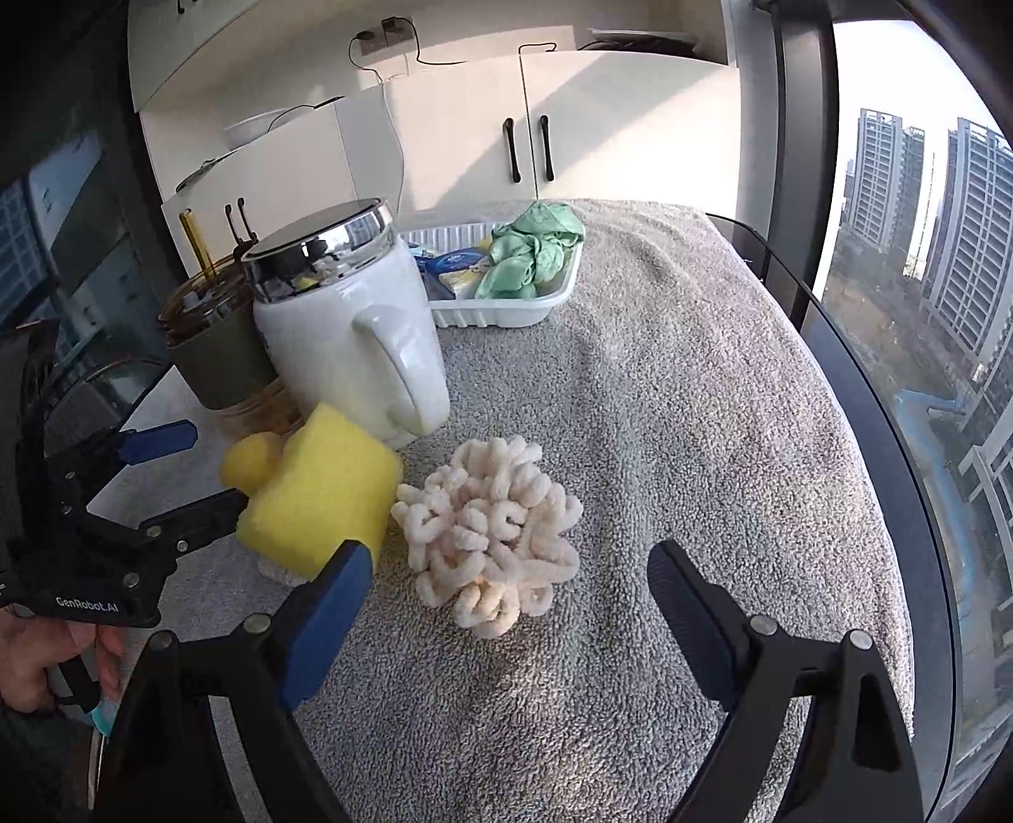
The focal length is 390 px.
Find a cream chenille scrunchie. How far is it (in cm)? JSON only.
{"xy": [483, 527], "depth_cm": 12.3}
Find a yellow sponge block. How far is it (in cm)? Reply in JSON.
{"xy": [332, 490], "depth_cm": 13.8}
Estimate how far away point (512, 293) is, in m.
0.264
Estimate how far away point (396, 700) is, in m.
0.117
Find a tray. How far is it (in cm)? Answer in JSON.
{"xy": [444, 238], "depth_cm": 39.0}
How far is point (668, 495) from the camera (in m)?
0.164
